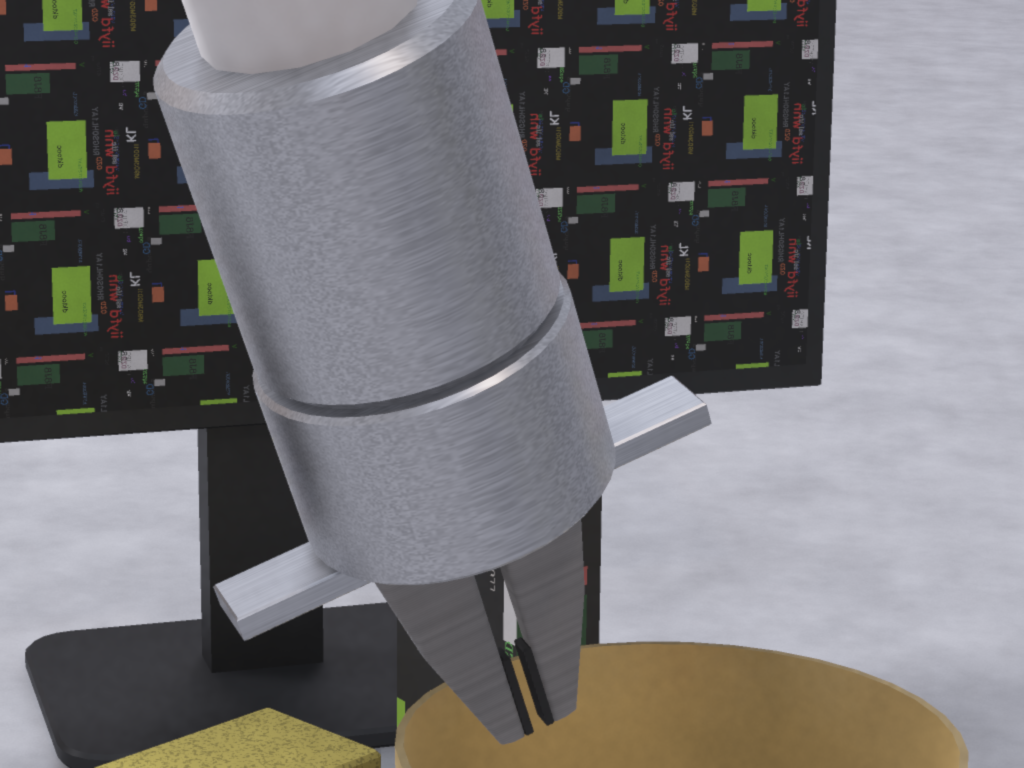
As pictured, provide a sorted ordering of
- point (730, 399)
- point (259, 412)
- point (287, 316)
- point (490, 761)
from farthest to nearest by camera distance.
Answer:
point (730, 399), point (259, 412), point (490, 761), point (287, 316)

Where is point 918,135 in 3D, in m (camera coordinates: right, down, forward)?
(0.435, -0.266, 2.906)

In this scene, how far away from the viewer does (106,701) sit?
49.83 inches

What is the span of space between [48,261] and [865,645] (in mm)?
459

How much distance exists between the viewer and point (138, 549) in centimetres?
151.6

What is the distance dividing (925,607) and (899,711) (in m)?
0.44

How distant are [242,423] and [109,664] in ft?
0.47

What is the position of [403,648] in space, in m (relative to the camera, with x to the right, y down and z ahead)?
(-0.045, 0.109, 1.121)

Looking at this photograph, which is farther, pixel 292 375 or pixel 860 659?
pixel 860 659

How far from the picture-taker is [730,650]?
1.04 meters

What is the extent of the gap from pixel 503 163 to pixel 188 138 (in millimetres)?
62

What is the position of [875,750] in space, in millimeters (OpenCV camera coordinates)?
(136, 137, 1013)

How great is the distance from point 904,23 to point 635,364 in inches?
103.19

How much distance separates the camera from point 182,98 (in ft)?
1.70

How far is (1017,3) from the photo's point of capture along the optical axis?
4.09 m

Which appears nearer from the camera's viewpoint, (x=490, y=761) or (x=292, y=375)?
(x=292, y=375)

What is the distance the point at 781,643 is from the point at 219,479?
0.30m

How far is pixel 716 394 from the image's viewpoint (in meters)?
1.85

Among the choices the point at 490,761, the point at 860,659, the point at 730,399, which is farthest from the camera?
the point at 730,399

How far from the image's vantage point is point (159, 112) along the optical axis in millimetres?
1218

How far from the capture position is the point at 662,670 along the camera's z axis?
1.05 meters

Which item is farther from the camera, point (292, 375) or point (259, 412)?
point (259, 412)

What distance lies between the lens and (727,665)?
3.420 feet
